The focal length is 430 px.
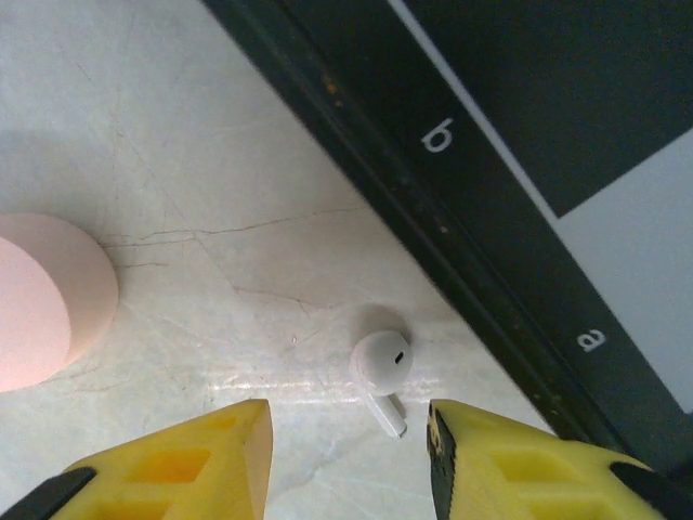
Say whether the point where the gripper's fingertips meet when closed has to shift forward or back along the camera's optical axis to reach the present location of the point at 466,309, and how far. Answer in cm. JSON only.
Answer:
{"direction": "back", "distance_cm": 2.8}

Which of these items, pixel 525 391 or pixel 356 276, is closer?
pixel 525 391

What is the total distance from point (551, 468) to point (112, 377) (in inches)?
4.67

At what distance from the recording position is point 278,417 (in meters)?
0.13

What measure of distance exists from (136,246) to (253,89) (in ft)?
0.17

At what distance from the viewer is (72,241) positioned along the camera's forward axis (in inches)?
4.07

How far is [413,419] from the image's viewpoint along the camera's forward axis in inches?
4.82

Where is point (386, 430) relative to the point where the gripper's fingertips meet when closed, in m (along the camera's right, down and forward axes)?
(0.011, 0.013, 0.029)

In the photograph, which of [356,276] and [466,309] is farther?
[356,276]

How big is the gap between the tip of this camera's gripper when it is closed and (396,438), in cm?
3.7

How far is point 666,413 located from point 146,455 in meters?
0.08

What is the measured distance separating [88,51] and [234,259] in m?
0.06

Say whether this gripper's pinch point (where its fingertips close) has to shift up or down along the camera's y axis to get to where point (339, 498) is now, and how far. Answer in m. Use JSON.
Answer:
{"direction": "down", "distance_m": 0.040}

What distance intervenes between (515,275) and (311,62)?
42mm

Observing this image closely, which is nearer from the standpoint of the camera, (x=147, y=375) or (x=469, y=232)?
(x=469, y=232)

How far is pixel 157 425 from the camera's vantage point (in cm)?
13.1

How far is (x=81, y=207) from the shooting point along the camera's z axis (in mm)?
110

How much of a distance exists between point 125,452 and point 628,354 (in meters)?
0.08

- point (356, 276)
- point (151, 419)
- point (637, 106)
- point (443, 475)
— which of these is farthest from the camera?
point (151, 419)

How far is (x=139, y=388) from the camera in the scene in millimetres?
127

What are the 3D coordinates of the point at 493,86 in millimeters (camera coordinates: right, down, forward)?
(20, -23, 55)

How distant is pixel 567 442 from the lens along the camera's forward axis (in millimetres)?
69

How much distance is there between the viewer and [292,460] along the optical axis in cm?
13.1

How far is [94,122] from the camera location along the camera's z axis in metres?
0.10

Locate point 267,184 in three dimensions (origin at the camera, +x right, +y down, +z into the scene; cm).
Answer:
(-1.8, -1.9, 10.4)

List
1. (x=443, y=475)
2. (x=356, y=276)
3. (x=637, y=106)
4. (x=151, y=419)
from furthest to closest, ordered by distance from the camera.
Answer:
(x=151, y=419)
(x=356, y=276)
(x=443, y=475)
(x=637, y=106)

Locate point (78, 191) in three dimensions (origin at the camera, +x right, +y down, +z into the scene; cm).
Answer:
(-6.8, -1.8, 10.9)
